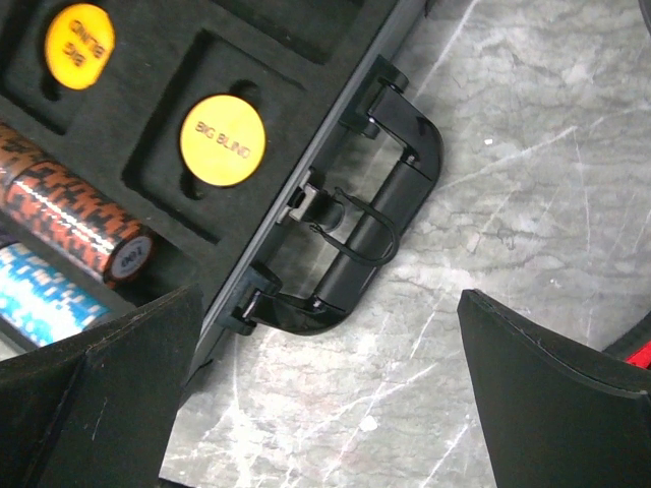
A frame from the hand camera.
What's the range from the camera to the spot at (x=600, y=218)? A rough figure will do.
About 9 in

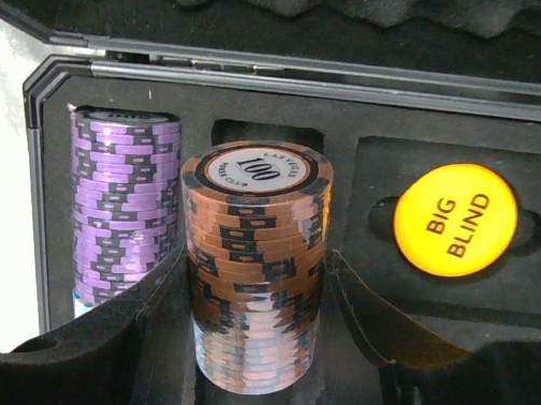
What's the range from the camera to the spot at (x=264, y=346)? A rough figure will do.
About 5 in

